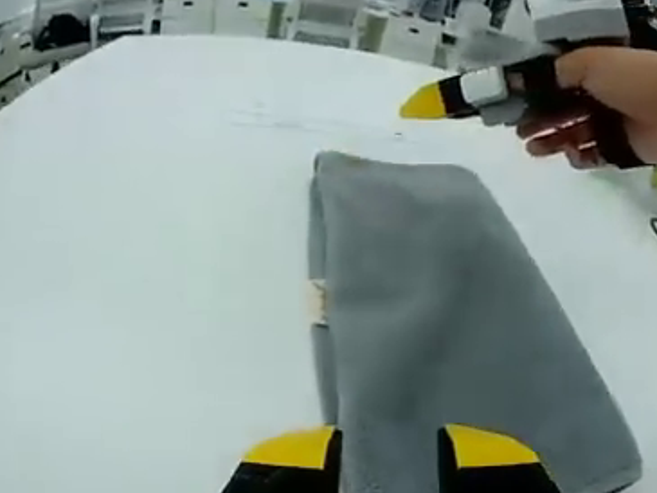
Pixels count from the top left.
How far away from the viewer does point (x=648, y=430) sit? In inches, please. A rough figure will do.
7 in.
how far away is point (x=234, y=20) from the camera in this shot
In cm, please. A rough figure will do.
224 cm.
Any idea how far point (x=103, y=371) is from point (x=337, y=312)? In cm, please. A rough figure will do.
roughly 15 cm
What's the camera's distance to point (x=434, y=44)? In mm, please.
Close to 2409 mm.
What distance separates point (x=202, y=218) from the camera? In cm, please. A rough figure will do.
Somewhere near 31 cm.
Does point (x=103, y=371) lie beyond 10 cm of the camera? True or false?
true
